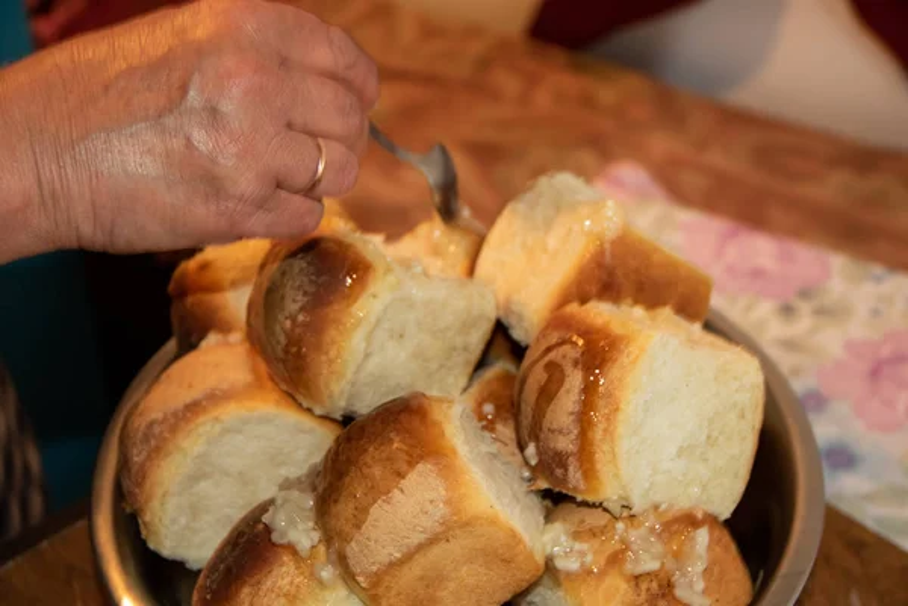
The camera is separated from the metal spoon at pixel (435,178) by 47.2 centimetres.
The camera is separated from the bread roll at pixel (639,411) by 37.0 centimetres.
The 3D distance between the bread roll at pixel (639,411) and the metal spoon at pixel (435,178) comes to 13.7 centimetres.
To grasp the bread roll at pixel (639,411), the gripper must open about 6.7 centimetres.
